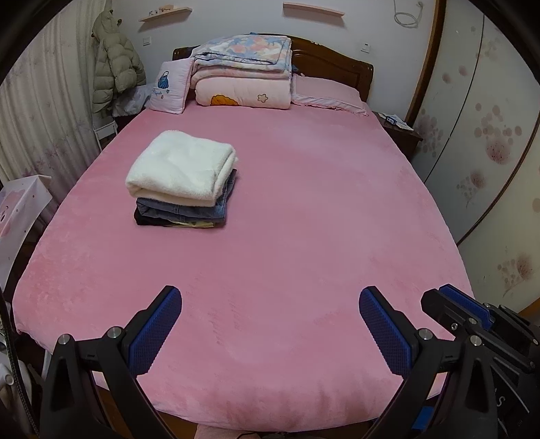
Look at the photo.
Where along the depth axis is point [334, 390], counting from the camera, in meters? The camera is 0.303 meters from point [334, 390].
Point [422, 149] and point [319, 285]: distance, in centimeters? Somewhere around 197.7 centimeters.
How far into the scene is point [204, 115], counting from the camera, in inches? Roughly 44.2 inches.
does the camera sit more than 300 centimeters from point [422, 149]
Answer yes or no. no
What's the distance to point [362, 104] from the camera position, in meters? It's 1.403 meters away.
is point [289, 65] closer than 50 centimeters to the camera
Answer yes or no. no
